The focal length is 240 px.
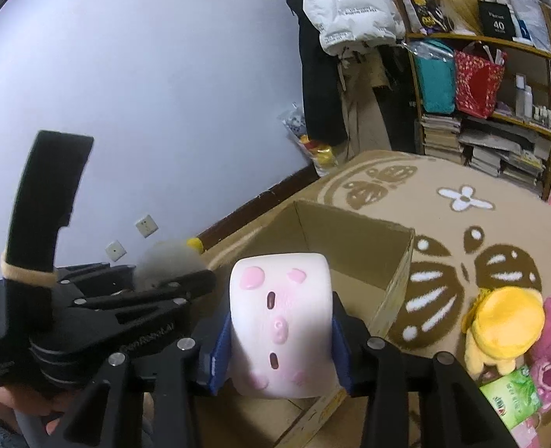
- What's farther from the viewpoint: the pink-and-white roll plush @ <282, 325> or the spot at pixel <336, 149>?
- That would be the spot at pixel <336, 149>.
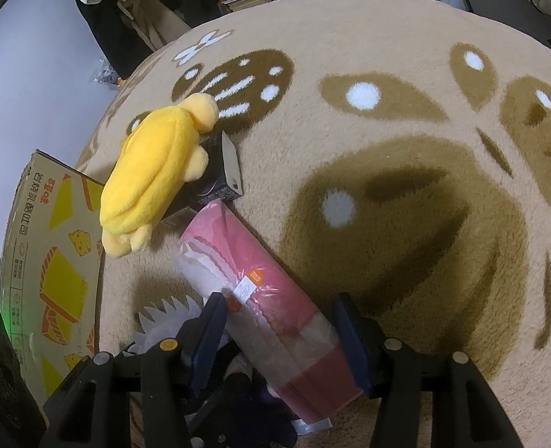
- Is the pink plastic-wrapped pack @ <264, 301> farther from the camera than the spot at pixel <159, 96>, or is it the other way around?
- The spot at pixel <159, 96>.
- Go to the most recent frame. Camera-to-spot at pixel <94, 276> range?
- The spot at pixel <94, 276> sits about 19.2cm away.
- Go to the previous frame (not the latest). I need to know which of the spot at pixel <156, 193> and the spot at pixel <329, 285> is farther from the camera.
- The more distant is the spot at pixel <156, 193>.
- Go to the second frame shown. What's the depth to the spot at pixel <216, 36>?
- Close to 27.0cm.
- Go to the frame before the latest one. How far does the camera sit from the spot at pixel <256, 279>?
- Maybe 10.4cm.
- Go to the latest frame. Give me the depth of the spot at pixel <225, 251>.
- 12.9cm.
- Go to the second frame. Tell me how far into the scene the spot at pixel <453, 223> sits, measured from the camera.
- Roughly 10.3cm from the viewpoint.
